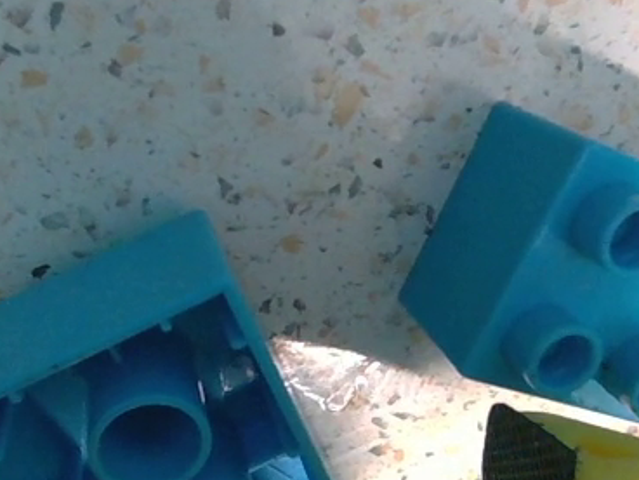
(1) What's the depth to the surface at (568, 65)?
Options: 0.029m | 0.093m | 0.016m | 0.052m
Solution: 0.093m
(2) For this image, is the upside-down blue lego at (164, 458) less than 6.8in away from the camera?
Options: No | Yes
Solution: Yes
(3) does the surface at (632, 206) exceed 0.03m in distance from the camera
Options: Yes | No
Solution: Yes
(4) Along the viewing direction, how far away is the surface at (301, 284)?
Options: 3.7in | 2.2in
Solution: 3.7in
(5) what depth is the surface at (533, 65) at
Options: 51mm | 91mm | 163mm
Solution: 91mm
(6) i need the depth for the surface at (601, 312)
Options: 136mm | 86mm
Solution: 86mm
